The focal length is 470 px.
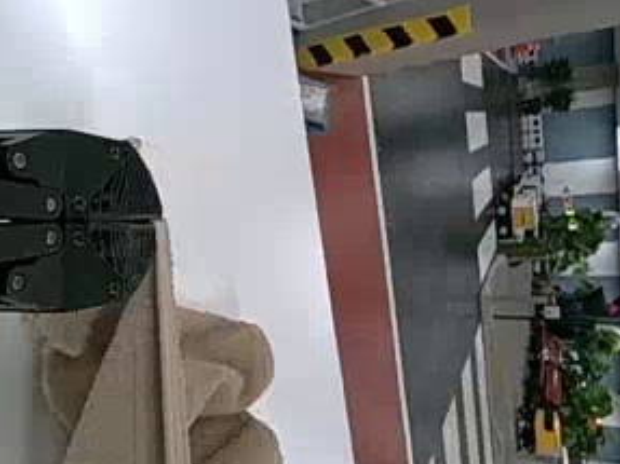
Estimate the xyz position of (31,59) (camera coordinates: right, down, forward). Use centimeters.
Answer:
(-17.1, -10.6, 28.4)

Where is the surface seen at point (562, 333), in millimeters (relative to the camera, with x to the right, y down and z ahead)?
(5334, 2142, 9784)

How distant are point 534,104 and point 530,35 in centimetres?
1156.6

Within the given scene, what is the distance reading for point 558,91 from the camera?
12102 mm

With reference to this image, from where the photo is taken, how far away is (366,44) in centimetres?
208.3

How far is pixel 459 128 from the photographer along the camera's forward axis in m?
5.92

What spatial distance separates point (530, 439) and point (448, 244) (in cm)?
464.7

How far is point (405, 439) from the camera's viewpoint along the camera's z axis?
346.6 centimetres

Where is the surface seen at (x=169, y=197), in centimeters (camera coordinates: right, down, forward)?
(-11.3, -2.8, 38.0)

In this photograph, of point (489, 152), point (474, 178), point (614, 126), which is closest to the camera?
point (474, 178)

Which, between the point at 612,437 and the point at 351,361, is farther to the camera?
the point at 612,437

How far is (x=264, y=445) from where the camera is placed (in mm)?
409

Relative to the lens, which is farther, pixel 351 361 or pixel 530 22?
pixel 351 361

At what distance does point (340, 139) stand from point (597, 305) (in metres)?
5.19

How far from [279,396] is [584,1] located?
1.89m

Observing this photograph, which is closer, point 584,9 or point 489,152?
point 584,9

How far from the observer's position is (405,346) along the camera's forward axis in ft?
11.64

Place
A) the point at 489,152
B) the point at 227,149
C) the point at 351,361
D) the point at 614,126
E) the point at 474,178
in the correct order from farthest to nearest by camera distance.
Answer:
the point at 614,126, the point at 489,152, the point at 474,178, the point at 351,361, the point at 227,149

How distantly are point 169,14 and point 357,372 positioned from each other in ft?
8.58

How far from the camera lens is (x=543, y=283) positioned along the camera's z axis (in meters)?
9.36

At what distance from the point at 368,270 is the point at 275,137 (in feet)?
8.26

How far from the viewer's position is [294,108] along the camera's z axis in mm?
561

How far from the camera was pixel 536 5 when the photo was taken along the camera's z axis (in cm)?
173.8
